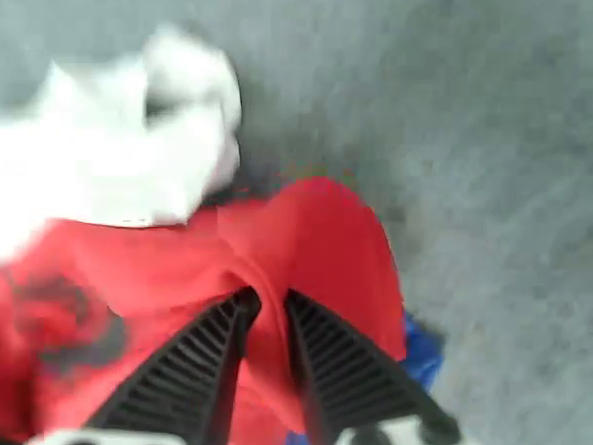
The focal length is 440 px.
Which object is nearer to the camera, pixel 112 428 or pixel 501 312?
pixel 112 428

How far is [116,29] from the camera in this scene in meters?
0.263

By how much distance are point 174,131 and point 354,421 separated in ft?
0.572

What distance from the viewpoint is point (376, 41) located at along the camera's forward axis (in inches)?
8.71

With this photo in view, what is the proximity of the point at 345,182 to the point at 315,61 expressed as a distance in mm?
65

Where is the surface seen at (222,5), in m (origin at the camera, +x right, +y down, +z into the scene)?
(-0.040, -0.118, 0.241)

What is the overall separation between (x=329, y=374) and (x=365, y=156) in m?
0.154

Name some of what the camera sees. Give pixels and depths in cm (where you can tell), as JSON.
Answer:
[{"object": "blue shirt", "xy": [421, 348], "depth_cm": 22.3}, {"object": "red shirt", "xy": [316, 243]}, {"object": "white shirt", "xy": [110, 154], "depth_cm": 22.4}]

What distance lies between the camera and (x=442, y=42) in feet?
0.697

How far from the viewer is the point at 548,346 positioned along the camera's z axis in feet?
0.706

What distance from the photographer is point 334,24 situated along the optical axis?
0.226m

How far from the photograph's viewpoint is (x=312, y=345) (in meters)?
0.105

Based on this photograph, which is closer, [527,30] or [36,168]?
[527,30]

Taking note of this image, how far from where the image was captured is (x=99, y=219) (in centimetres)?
23.0

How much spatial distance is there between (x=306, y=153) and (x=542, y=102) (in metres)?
0.114

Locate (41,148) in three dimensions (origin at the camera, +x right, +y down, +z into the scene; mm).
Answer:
(-133, -38, 232)

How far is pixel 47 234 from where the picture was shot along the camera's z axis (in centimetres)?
24.4

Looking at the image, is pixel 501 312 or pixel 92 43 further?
pixel 92 43
